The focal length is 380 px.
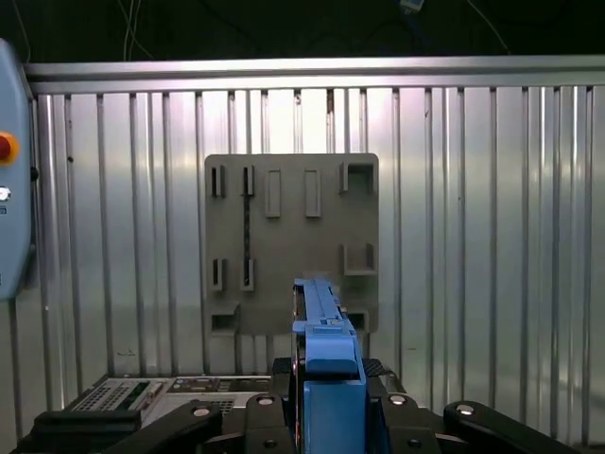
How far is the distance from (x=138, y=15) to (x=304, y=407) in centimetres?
150.6

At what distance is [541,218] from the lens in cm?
46.3

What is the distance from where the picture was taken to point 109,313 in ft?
1.52

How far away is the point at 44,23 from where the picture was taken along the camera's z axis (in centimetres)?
128.1

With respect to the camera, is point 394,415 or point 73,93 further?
point 73,93

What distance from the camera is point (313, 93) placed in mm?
455

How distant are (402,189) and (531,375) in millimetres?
288

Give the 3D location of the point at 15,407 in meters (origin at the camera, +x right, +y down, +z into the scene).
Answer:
(-0.358, 0.221, 0.467)

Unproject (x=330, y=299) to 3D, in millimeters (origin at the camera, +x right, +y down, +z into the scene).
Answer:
(16, 37, 204)

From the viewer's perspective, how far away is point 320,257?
0.45 metres

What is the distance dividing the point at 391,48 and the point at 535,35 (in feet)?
1.65

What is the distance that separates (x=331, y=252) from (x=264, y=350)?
0.15m

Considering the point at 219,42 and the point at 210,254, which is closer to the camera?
the point at 210,254

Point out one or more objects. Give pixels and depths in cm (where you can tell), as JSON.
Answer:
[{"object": "teach pendant", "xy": [10, 189]}, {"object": "disk", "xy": [326, 331], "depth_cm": 14.3}, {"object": "fixture plate", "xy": [294, 237], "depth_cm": 45.0}]

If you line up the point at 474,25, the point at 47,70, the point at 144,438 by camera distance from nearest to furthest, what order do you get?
the point at 144,438 → the point at 47,70 → the point at 474,25

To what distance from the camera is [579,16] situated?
1283 mm

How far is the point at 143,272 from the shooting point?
46.2cm

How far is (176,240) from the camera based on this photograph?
46.1cm
